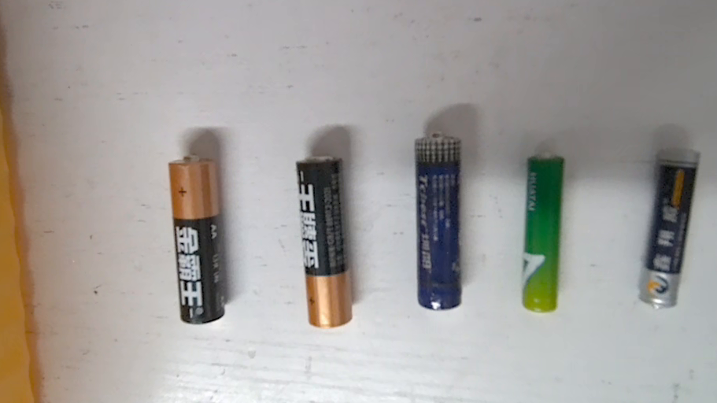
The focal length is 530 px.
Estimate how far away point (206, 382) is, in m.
0.183
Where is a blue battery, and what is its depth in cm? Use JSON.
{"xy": [438, 149], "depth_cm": 14.7}
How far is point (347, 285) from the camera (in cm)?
16.2
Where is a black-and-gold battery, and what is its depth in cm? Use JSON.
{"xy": [318, 172], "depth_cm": 15.2}
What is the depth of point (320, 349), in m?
0.175
